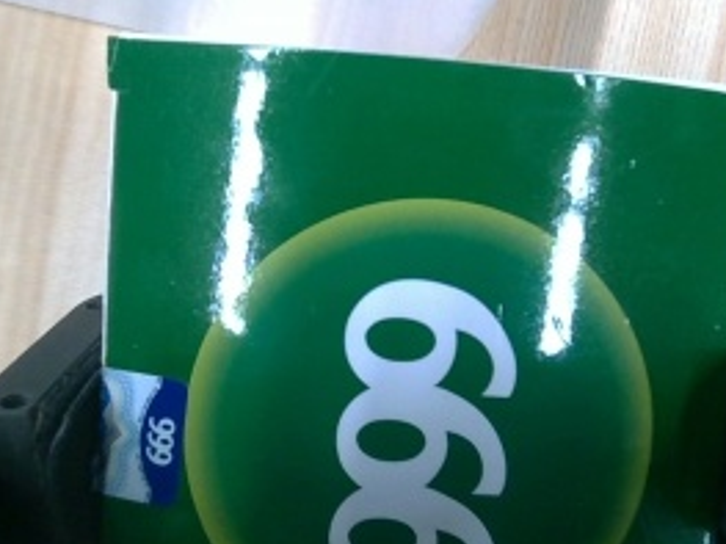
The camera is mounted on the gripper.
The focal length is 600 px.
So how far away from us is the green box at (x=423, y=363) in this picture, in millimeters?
The depth is 72 millimeters.
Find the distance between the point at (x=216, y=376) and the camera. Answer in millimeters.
Approximately 72 millimeters.
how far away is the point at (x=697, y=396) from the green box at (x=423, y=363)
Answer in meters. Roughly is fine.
They're about 0.03 meters apart.
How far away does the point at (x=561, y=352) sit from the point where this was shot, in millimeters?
Approximately 73 millimeters.
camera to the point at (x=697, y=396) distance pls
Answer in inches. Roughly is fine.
The depth is 3 inches.
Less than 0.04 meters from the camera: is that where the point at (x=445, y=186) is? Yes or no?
No.
